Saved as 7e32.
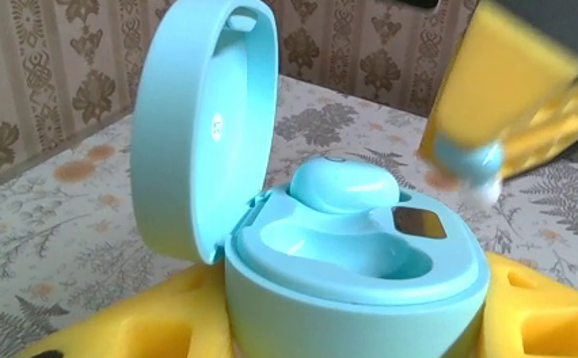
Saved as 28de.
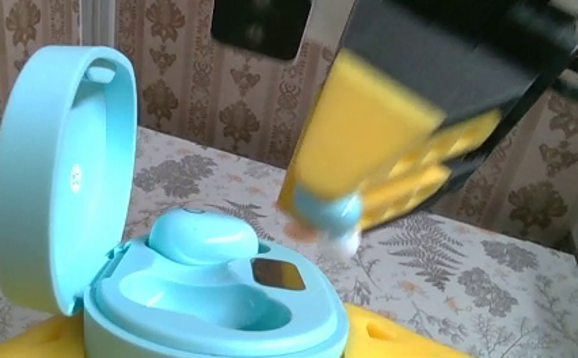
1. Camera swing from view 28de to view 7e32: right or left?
left
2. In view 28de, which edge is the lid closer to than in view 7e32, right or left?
left
